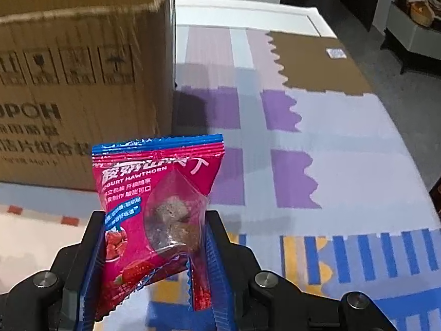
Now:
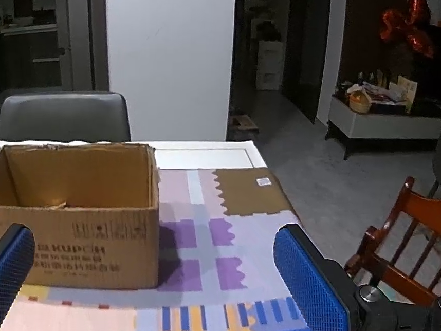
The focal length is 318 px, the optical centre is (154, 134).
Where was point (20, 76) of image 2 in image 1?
out of view
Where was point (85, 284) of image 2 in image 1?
[44, 179]
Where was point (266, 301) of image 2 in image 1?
[351, 237]
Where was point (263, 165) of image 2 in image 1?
[332, 35]
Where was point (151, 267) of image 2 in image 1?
hidden
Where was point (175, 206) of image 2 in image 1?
[210, 68]
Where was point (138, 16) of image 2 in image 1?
out of view
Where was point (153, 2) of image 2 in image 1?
out of view
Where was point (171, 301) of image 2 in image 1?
hidden
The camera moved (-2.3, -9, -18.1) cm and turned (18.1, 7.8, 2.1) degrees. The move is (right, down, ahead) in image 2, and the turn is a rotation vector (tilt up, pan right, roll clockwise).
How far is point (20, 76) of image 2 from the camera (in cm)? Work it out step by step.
Match in image 1: out of view, so can't triangulate
Depth ≈ 342.8 cm
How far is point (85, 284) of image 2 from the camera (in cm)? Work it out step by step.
Match in image 1: (44, 179)
Lens distortion: too large to triangulate
Depth ≈ 38.6 cm
